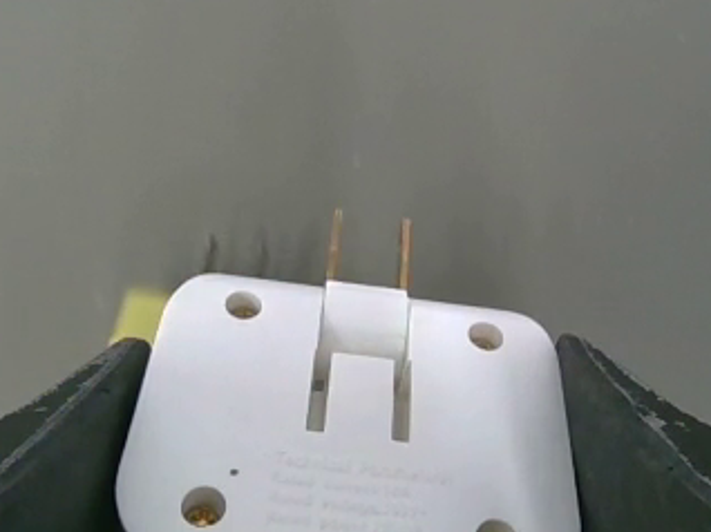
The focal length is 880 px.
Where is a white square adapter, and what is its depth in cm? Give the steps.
Pixel: (352, 470)
Endpoints: (126, 442), (575, 485)
Span in the image = √((575 - 126)² + (485 - 442)²) = 451 px
True span ≈ 6.6 cm
Depth = focal length × true span / span in the image = 880 × 6.6 / 451 = 12.9 cm
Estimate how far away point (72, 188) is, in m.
0.232
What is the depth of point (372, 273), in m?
0.216
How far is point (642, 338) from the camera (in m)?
0.204
